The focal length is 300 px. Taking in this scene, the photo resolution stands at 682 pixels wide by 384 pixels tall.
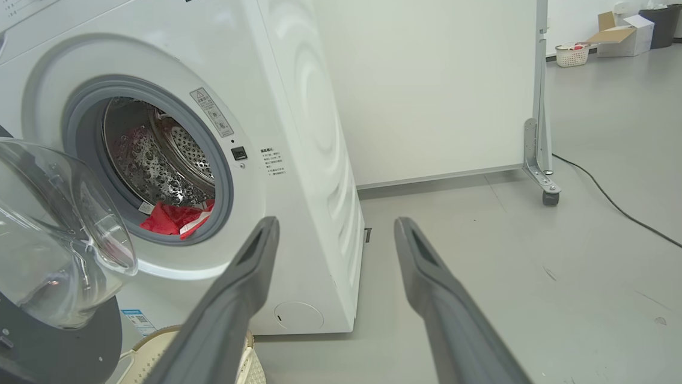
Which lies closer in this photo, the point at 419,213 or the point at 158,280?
the point at 158,280

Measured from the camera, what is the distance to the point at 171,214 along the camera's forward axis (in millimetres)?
580

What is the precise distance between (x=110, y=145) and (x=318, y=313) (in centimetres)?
51.5

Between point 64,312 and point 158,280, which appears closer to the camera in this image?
point 64,312

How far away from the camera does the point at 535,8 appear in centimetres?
77.7

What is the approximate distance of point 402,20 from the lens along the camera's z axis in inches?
32.01

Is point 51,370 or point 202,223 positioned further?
point 202,223

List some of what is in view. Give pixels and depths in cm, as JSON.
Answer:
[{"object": "machine", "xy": [301, 163], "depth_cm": 44.1}, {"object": "small basket", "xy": [571, 54], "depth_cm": 195.4}]

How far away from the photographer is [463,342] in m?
0.065

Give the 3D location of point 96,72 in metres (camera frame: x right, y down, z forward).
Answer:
(-0.348, -0.171, 0.396)

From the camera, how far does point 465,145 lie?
95.0cm

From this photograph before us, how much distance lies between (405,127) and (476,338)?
3.034 ft

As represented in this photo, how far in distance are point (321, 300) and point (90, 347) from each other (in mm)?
347

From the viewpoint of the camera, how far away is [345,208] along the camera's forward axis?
0.678m

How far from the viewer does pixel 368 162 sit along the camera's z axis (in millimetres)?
1015

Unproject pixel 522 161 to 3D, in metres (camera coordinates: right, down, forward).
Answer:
(0.557, -0.093, 0.946)

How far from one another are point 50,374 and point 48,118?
404mm

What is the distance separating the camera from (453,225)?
84.8cm
